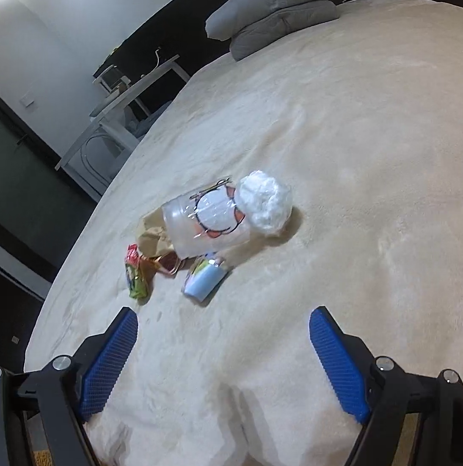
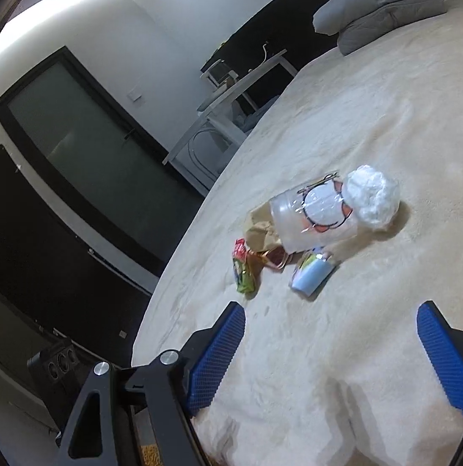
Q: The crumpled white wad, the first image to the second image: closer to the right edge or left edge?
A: right edge
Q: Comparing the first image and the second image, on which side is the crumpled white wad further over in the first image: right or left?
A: left
